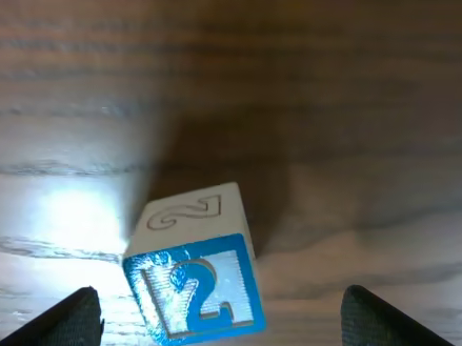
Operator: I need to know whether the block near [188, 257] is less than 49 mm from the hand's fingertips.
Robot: yes
